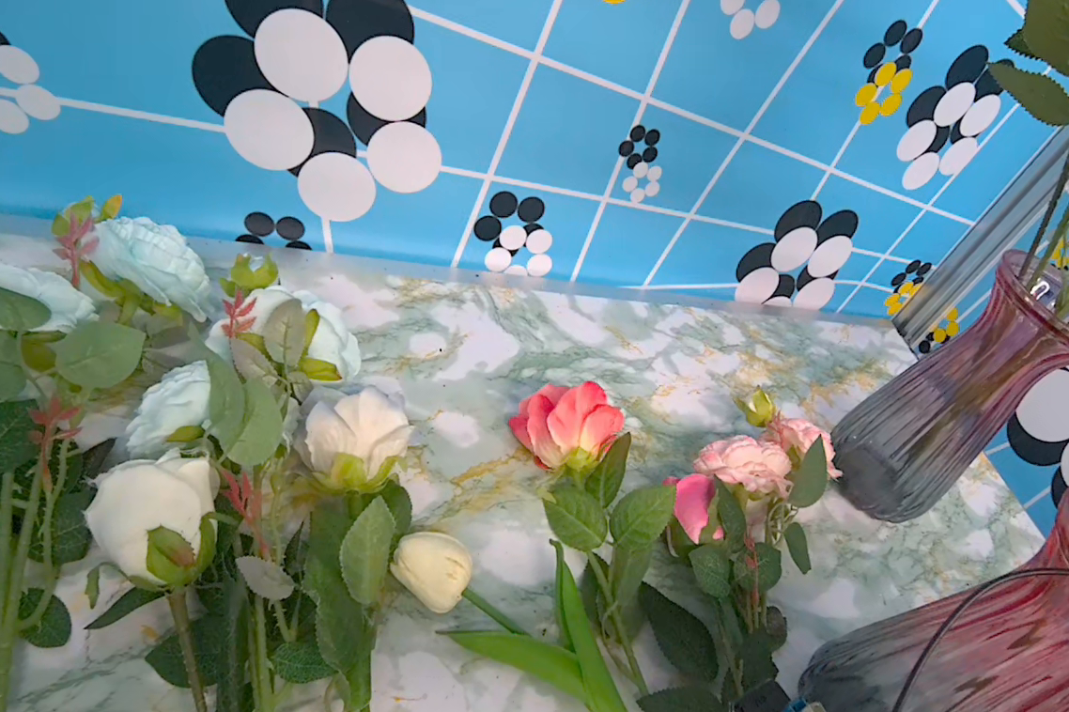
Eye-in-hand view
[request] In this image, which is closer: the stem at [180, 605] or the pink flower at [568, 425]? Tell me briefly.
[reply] Closer: the stem
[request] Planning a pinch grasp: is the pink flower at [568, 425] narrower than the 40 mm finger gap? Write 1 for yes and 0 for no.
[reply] 0
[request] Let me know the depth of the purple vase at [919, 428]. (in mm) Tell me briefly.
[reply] Estimated at 516 mm.
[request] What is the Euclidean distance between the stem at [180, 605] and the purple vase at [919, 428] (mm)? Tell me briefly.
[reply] approx 517 mm
